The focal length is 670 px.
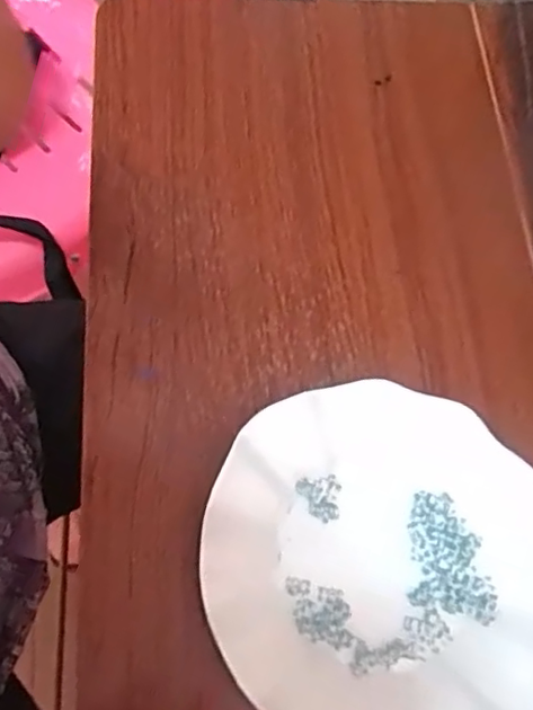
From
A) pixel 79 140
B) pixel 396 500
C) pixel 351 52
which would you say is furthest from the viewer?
pixel 79 140

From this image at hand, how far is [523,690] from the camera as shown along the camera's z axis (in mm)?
341

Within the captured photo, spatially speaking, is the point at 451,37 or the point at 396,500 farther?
the point at 451,37

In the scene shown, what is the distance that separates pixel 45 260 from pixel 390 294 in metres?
0.360

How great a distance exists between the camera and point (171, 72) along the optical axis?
0.463m

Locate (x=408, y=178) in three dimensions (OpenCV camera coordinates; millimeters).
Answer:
(95, -120, 467)

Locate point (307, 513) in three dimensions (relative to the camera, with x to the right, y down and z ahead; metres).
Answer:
(0.021, 0.085, 0.369)

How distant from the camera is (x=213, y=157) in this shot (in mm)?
449

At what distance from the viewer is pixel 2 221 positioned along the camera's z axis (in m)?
0.618

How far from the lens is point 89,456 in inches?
14.65

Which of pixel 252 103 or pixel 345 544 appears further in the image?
pixel 252 103

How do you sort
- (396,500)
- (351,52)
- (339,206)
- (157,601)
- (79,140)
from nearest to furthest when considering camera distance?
(157,601)
(396,500)
(339,206)
(351,52)
(79,140)

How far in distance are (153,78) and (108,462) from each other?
0.271 m

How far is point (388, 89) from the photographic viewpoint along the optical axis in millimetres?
492

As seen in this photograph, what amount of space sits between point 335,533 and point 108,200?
24.8cm

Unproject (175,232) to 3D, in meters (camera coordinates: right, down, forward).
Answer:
(-0.059, -0.079, 0.425)

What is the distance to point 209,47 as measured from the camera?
0.475 meters

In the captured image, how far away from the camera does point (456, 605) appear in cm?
36.3

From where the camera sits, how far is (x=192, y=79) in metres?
0.464

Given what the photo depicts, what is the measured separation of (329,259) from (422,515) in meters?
0.166

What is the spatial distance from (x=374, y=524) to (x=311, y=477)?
0.043 m

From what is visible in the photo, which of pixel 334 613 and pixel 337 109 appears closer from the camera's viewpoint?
pixel 334 613

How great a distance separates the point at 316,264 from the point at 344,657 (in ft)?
0.747
